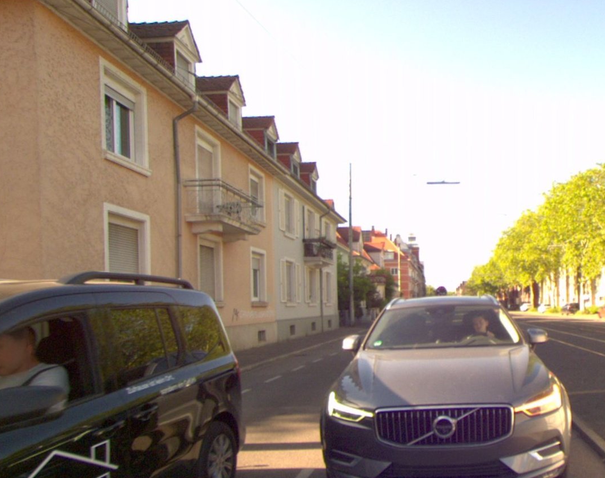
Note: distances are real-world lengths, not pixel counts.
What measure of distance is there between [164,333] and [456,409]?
7.22 feet

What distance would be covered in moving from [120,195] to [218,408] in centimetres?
978

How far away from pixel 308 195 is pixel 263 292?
7.08 metres

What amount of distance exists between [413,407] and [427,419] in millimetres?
163

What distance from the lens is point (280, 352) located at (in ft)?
62.4

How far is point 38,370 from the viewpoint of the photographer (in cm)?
356

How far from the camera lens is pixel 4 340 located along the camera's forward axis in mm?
2982

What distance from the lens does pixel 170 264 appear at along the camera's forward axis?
1513cm

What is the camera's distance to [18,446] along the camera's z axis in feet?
8.23

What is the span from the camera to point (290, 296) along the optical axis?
84.0 ft

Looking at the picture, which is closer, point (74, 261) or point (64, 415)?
point (64, 415)

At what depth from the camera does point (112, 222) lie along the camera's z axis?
43.5 ft

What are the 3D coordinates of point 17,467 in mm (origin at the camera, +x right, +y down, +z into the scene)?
(-1158, 989, 2481)

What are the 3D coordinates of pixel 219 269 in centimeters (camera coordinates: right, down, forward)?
(-241, 107, 1804)

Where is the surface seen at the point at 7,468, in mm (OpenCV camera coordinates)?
(-1201, 994, 2490)

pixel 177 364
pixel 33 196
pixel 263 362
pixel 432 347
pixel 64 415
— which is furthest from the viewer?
pixel 263 362

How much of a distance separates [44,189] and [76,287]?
1926 mm

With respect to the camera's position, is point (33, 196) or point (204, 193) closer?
point (33, 196)

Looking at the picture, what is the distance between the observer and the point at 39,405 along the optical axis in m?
3.29

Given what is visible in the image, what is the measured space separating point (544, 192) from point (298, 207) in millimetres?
41171

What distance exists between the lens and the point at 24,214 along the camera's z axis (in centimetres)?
1099

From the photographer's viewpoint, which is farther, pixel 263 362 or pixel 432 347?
pixel 263 362

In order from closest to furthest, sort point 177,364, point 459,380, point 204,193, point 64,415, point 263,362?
point 64,415, point 459,380, point 177,364, point 263,362, point 204,193
